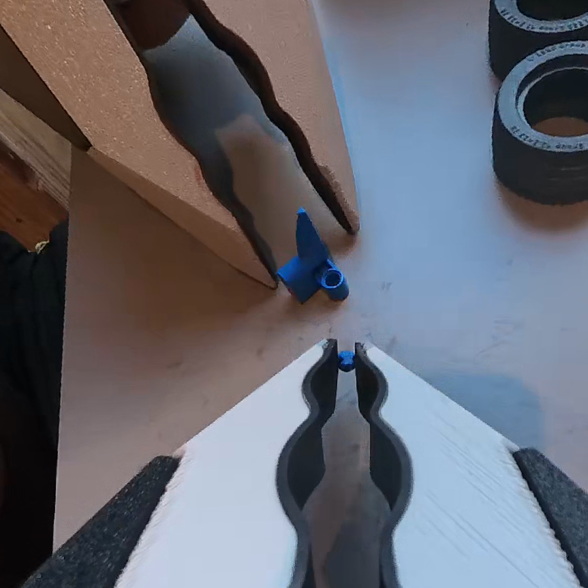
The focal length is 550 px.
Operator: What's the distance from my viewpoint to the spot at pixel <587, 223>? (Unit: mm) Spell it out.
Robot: One hundred sixty-nine millimetres.
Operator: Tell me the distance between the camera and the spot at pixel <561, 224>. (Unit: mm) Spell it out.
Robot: One hundred seventy-one millimetres.
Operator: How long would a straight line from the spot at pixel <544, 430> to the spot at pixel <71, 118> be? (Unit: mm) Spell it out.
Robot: One hundred fifty-two millimetres.
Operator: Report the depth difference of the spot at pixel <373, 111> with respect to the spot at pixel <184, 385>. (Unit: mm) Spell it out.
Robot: Thirty-four millimetres.
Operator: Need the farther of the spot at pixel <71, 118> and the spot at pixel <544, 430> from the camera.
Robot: The spot at pixel <71, 118>.
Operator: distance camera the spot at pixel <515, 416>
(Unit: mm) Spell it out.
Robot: One hundred forty-five millimetres.
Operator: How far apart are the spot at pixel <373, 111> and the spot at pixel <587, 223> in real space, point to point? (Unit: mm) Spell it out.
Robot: Eighty-nine millimetres.
